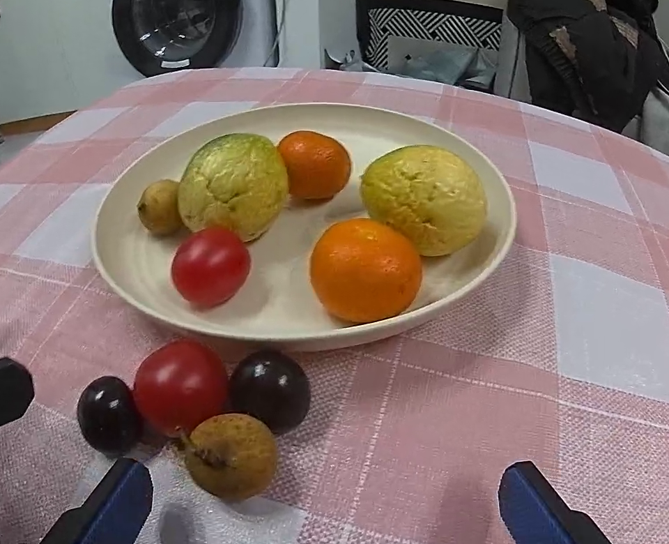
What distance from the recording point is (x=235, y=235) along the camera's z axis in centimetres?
16.1

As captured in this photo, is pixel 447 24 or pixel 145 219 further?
pixel 447 24

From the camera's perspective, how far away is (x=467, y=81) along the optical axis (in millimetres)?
1413

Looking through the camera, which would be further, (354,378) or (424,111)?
(424,111)

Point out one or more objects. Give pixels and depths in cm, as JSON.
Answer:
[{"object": "red tomato", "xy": [211, 266], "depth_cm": 15.2}, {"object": "small brown fruit", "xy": [160, 206], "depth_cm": 18.3}, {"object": "cream plate", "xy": [138, 278], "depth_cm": 17.2}, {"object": "smaller dark plum", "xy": [110, 414], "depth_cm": 11.2}, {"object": "brown rough-skinned fruit", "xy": [232, 456], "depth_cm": 10.0}]

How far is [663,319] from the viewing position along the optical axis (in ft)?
0.543

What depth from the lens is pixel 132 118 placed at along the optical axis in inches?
13.83

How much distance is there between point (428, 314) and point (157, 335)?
104 mm

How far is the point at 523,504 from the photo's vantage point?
87 millimetres

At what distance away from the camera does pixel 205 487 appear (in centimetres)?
10.0

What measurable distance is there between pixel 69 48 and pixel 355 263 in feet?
6.030

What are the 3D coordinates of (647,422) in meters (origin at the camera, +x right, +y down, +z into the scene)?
(0.122, 0.052, 0.125)

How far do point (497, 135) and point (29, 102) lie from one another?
215.1 cm

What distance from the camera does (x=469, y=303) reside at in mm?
170

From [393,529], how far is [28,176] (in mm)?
370

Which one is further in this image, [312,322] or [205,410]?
[312,322]

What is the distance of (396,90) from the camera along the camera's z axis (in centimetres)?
37.1

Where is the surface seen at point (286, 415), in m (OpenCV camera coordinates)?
(-0.014, 0.041, 0.119)
